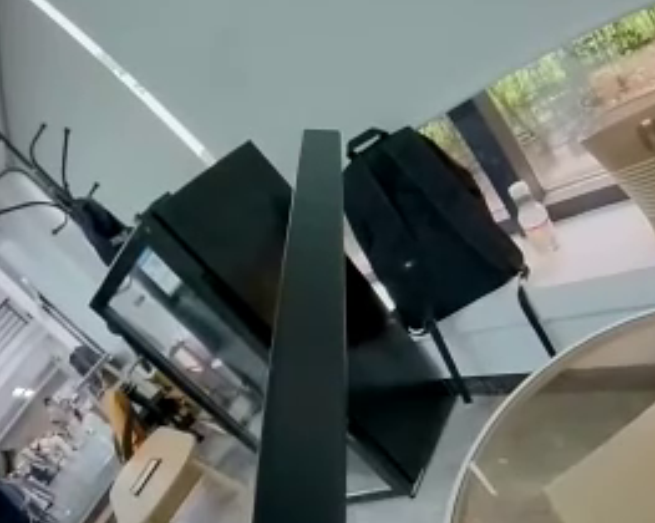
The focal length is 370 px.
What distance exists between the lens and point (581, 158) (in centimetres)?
102.9

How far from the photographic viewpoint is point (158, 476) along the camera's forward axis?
56.50 inches

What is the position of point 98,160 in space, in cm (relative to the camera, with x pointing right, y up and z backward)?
(-127.9, 65.3, -203.9)

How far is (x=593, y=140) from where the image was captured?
0.720m

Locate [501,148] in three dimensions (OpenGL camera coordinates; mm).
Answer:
(460, 320, -1023)

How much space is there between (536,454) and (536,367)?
0.623m

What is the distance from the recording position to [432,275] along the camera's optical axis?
1.028m

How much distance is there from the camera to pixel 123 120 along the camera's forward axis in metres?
1.721

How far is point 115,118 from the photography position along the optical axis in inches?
68.32

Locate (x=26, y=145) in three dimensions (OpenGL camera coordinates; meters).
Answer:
(-2.136, 1.012, -2.407)

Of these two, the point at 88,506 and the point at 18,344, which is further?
the point at 18,344

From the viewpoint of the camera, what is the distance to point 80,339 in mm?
4000

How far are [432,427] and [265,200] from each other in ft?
3.075

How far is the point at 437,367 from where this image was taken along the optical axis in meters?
1.310

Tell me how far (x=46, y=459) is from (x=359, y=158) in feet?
14.578

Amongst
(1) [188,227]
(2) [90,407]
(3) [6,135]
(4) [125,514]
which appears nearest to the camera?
(1) [188,227]

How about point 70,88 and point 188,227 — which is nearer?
point 188,227

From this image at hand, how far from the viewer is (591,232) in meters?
0.918

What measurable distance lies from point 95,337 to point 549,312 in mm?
4623

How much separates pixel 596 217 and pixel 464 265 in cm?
39.1

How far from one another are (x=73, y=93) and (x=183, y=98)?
83.5cm

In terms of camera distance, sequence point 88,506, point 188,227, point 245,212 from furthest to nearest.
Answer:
point 88,506 → point 245,212 → point 188,227

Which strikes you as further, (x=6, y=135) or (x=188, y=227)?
(x=6, y=135)
